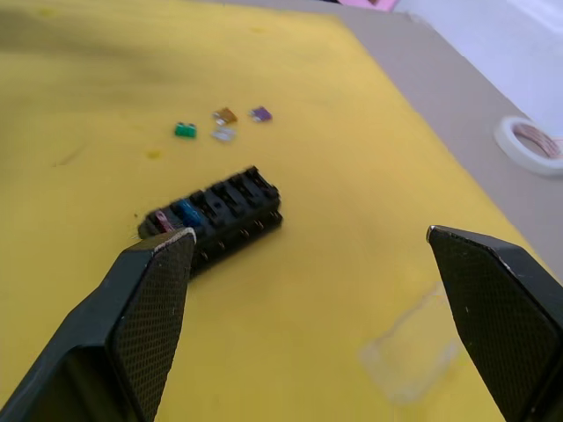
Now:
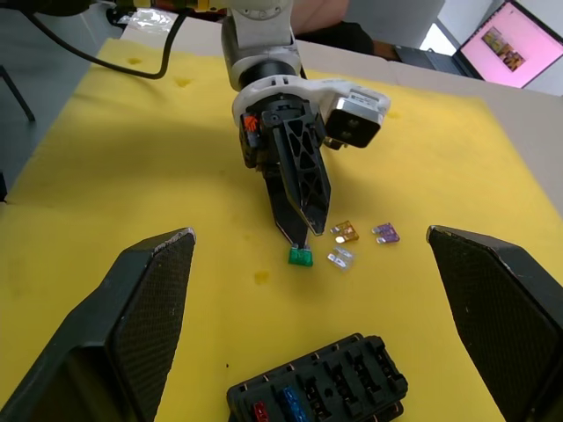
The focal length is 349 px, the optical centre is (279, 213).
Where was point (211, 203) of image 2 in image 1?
[96, 105]
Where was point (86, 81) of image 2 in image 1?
out of view
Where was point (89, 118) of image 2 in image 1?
out of view
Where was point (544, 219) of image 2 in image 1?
[389, 96]
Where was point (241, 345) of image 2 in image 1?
[144, 200]
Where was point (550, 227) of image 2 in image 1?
[392, 101]
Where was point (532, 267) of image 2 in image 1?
on the gripper
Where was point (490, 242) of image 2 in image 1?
on the gripper
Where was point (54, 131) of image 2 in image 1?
out of view
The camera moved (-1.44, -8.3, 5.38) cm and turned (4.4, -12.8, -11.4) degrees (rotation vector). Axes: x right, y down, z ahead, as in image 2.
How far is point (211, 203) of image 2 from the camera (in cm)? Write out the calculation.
In image 1: (96, 105)
Lens distortion: small
Corrected for the turn = (96, 105) rotated by (-4.4, 12.8, 11.4) degrees = (208, 118)
Parallax in y = 118 - 203 = -85 px
Pixels from centre = 118 - 213 = -95 px
Depth = (focal length · move down - pixels from centre · move ahead) / parallax = (349 · (-8.3) - (-95) · 5.38) / (-85) = (-2896.7 - (-511.1)) / (-85) = -2385.6 / (-85) = 28.1 cm
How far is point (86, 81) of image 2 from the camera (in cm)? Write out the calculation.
In image 1: out of view, so can't triangulate
Estimated depth ≈ 33.0 cm
